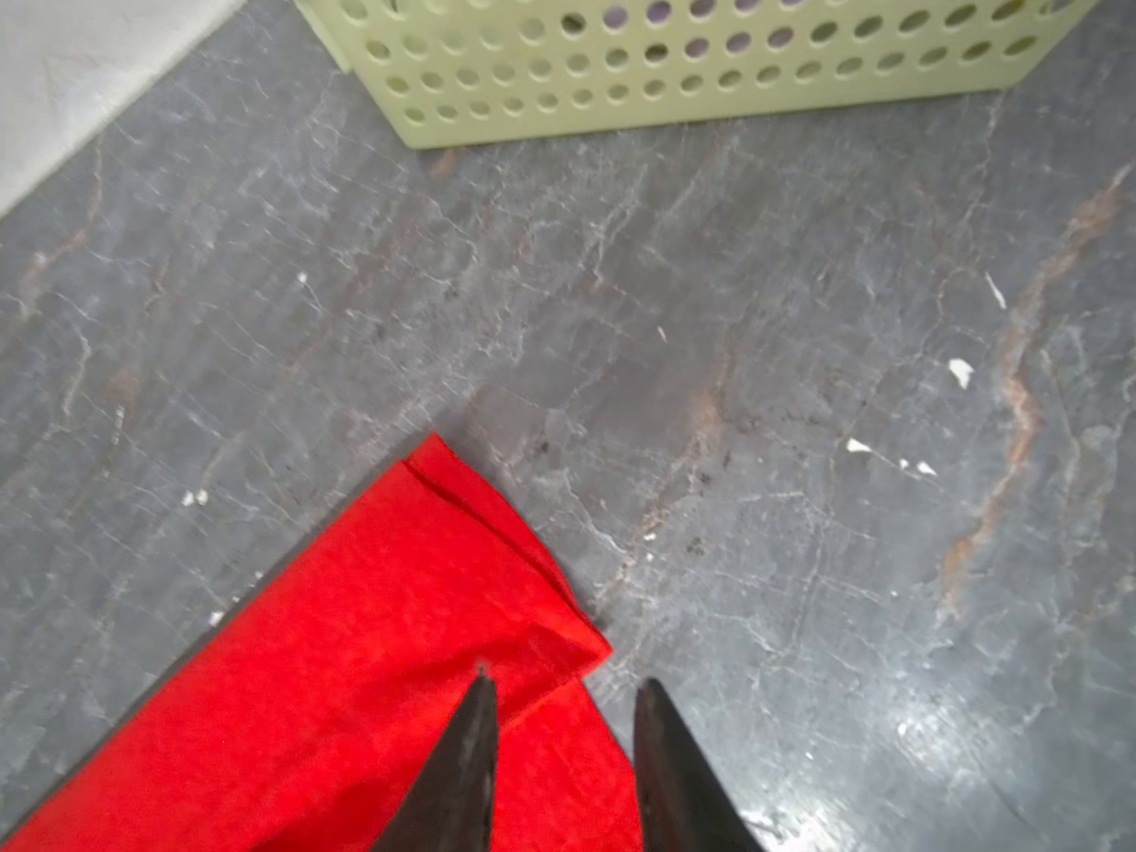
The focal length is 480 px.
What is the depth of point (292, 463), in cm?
21.9
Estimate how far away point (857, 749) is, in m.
0.167
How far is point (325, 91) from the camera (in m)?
0.252
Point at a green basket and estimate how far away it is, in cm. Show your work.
Position in the image: (650, 74)
Endpoints: (356, 74), (1026, 74)
Span in pixels = 1026 - 356 = 670 px
Real span ≈ 26.6 cm
Depth = focal length * real span / span in pixels = 480 * 26.6 / 670 = 19.1 cm
